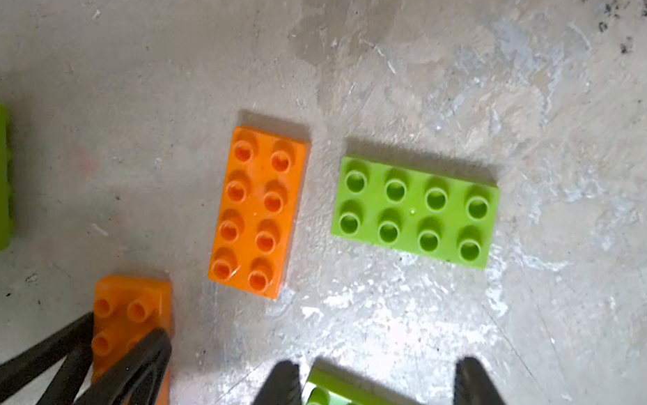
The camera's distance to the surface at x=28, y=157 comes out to 23.6cm.
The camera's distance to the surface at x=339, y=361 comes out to 22.3cm.
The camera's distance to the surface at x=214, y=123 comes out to 21.0cm.
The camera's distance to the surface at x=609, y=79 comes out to 16.7cm.
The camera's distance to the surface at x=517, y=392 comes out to 20.8cm.
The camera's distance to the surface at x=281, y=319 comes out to 22.5cm.
